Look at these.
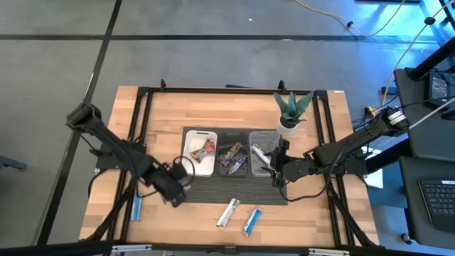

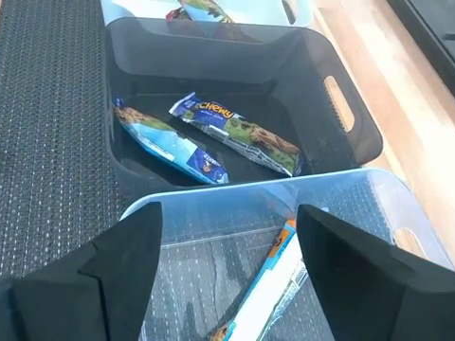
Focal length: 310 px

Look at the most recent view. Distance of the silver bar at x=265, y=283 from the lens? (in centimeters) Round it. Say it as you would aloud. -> Twenty-two centimetres.
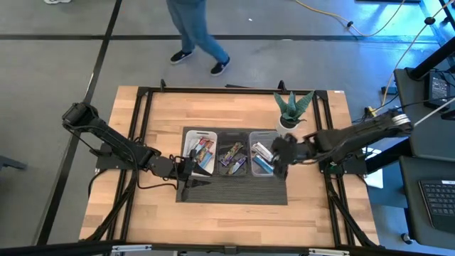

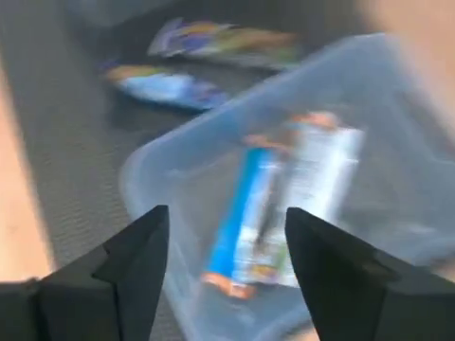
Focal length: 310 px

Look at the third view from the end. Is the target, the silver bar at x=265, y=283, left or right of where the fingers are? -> Right.
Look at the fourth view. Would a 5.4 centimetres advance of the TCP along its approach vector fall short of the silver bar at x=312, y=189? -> Yes.
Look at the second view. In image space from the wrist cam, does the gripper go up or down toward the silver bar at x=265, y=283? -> Down.
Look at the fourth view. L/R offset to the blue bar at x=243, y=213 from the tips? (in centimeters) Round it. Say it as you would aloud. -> Two centimetres right.
